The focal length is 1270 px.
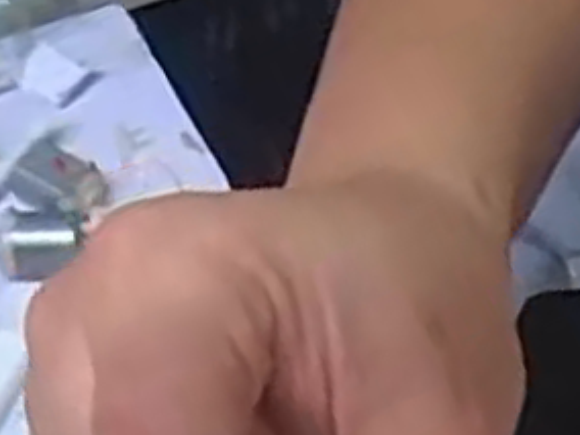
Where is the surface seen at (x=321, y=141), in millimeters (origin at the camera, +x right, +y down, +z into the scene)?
(6, -15, 259)

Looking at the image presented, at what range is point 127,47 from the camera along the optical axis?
446mm

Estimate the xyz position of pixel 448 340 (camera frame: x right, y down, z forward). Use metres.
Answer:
(0.024, 0.019, 0.198)

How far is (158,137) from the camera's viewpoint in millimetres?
421

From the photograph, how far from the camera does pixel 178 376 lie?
16.9 cm

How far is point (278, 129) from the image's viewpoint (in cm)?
58.5

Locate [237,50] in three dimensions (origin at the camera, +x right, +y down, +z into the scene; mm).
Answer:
(-23, -73, 552)

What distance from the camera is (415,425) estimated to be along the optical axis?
188 millimetres

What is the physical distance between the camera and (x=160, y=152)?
419 millimetres

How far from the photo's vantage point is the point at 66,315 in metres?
0.189

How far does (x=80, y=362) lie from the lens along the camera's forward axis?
18.4cm

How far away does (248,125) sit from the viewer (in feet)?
1.893
